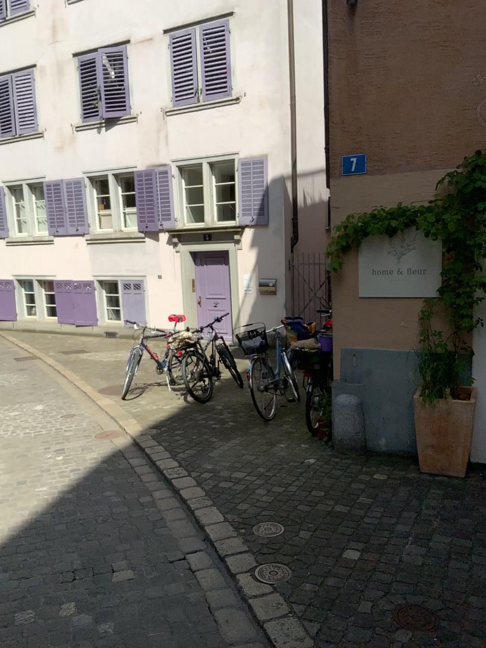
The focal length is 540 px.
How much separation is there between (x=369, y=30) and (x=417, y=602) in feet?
13.2

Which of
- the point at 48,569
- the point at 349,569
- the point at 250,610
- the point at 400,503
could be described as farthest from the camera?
the point at 400,503

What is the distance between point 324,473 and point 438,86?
122 inches

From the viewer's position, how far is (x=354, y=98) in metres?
4.41

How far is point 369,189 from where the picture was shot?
14.6ft

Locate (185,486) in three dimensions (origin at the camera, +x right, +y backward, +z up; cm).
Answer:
(-44, -406, -123)

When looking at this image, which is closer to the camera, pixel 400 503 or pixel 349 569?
pixel 349 569

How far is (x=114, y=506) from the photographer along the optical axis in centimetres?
378

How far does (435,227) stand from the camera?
4.07 m

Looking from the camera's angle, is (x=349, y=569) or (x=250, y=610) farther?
(x=349, y=569)

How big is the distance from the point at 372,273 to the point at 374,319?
0.39m

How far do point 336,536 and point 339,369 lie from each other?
1914 mm

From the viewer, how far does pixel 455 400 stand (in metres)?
4.14

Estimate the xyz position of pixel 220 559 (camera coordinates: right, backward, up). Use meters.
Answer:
(-0.13, -2.98, -1.31)

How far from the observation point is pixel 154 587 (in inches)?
109

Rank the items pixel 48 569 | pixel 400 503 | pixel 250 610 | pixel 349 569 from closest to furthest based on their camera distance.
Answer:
pixel 250 610
pixel 349 569
pixel 48 569
pixel 400 503

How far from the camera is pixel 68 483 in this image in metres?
4.22

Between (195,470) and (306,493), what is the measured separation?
997mm

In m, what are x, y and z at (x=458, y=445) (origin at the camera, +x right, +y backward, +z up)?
(1.62, -4.09, -0.93)

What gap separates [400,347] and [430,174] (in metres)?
1.40

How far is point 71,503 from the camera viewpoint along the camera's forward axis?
12.6 feet

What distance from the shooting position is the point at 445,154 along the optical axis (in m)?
4.18
